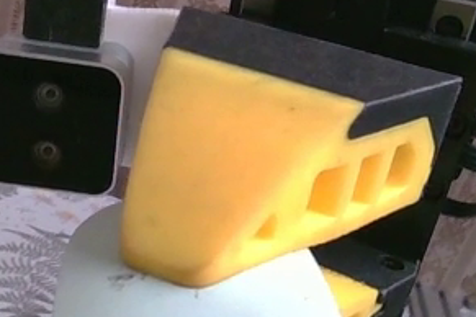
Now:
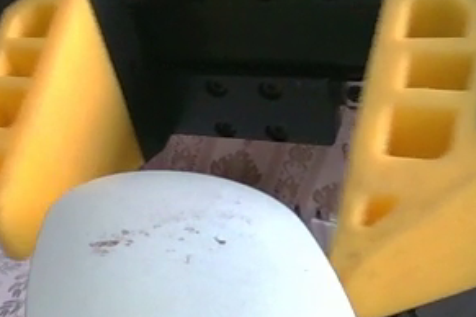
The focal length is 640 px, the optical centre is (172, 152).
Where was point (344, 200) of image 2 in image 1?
moved
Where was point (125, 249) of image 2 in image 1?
moved
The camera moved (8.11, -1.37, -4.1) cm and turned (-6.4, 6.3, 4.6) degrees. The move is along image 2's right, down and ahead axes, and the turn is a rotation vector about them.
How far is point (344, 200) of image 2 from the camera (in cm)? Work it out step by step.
Same point in image 1: it moved, so can't triangulate
Depth ≈ 10.3 cm
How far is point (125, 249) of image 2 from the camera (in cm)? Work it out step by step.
Same point in image 1: it moved, so can't triangulate
Depth ≈ 7.6 cm
